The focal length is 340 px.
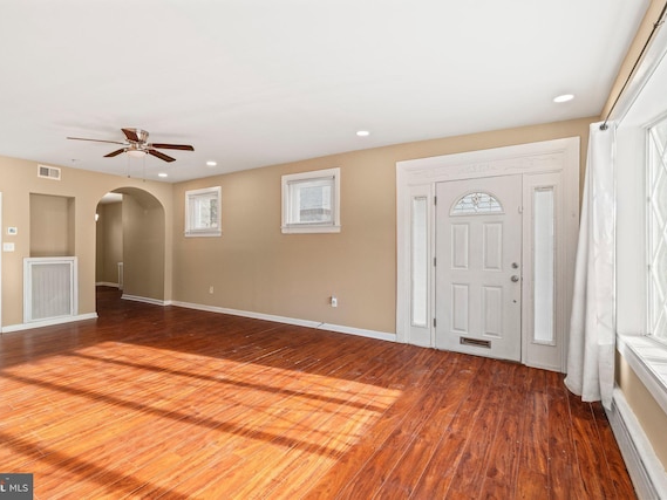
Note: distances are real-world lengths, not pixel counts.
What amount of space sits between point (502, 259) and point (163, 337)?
15.1 feet

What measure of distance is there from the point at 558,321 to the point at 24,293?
24.4ft

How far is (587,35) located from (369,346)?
3.63m

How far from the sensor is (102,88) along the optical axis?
9.44 ft

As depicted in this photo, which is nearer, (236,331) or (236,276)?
(236,331)

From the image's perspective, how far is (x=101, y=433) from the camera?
7.50ft

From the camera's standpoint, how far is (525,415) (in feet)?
8.64

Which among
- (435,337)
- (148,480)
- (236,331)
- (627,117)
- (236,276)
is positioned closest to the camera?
(148,480)

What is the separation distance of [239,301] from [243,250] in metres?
0.97

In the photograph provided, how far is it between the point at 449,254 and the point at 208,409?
3.13 metres

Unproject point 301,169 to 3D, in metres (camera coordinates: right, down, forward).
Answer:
(-0.52, -1.30, 5.42)

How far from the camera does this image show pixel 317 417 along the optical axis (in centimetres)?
257

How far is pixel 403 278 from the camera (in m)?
4.50

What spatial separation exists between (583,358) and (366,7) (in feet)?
10.5

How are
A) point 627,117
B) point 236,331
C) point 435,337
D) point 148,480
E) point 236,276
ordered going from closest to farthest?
point 148,480
point 627,117
point 435,337
point 236,331
point 236,276

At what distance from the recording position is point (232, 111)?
345cm

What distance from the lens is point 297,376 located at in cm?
338

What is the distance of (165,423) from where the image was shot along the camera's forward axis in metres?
2.45

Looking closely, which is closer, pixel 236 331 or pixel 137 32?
pixel 137 32

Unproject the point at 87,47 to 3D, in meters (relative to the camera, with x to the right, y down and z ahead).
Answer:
(-1.70, -1.40, 2.29)

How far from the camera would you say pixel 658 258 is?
246 cm

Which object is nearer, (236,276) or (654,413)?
(654,413)

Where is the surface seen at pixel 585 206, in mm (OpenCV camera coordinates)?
(2165, -373, 2943)
